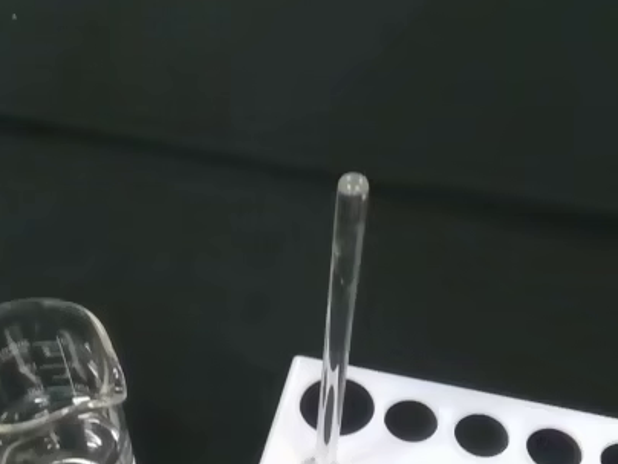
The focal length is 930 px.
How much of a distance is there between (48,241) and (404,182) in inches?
8.84

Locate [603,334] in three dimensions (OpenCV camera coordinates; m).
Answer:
(0.164, 0.057, 0.516)

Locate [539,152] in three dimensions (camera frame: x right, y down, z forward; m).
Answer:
(0.155, -0.054, 0.629)

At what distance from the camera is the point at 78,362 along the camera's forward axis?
42.7cm

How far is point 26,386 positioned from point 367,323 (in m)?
0.19

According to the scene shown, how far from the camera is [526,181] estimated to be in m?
0.61

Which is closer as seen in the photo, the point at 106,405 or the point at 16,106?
the point at 106,405

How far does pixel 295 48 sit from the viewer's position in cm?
71.5

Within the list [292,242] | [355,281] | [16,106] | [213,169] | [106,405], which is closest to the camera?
[355,281]

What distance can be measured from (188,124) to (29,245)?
14.4 centimetres

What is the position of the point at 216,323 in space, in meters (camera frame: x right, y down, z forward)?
(-0.052, 0.051, 0.519)

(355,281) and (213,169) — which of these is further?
(213,169)

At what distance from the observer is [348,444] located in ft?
1.19

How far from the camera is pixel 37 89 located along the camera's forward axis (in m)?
0.67

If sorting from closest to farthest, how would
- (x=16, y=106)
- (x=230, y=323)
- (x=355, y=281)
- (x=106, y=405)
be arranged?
(x=355, y=281), (x=106, y=405), (x=230, y=323), (x=16, y=106)

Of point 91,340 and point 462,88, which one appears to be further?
point 462,88

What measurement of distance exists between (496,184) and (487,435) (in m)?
0.26

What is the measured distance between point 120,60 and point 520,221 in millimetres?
319

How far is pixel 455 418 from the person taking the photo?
1.218ft

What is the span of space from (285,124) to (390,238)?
12.9 cm

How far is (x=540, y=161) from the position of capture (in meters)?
0.62

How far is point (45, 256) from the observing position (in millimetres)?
555

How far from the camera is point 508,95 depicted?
2.216ft
